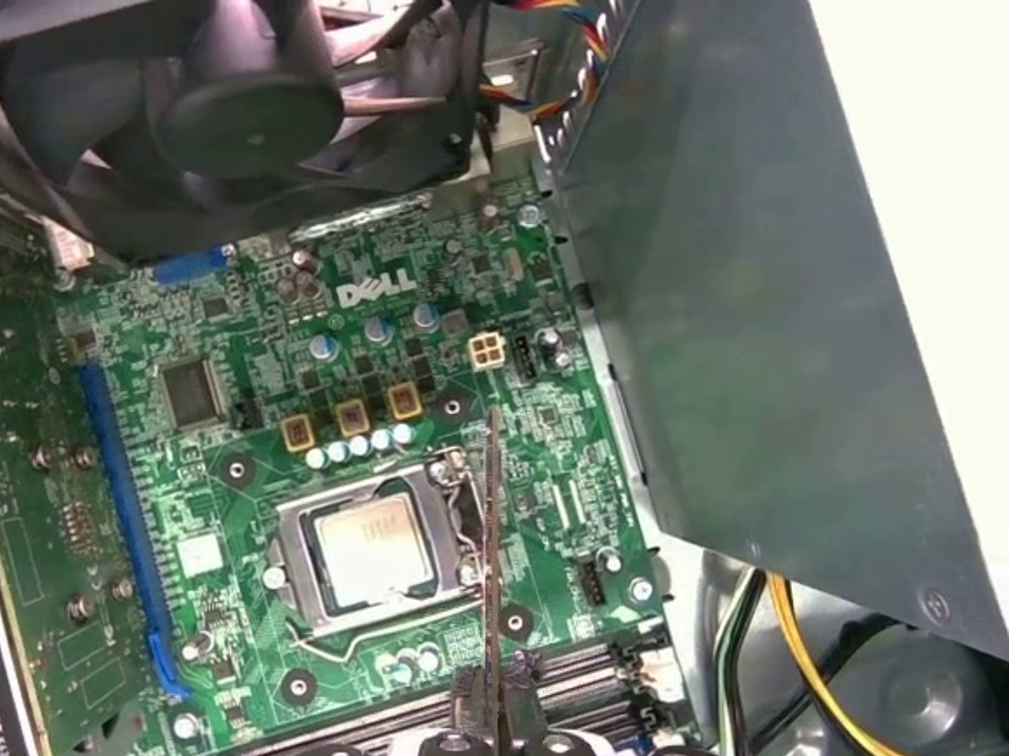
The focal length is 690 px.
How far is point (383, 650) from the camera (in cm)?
23.1
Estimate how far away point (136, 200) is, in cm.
16.1
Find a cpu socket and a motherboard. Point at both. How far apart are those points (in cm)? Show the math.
Cpu socket: pixel (376, 548), depth ~ 22.6 cm
Motherboard: pixel (202, 464), depth ~ 23.3 cm
Difference across the image ~ 6.5 cm
Depth difference = 23.3 - 22.6 = 0.7 cm
Distance = sqrt(difference across the image**2 + depth difference**2) = sqrt(6.5**2 + 0.7**2) = 6.5 cm
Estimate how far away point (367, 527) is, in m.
0.226
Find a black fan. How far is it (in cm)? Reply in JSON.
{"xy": [164, 126], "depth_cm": 12.8}
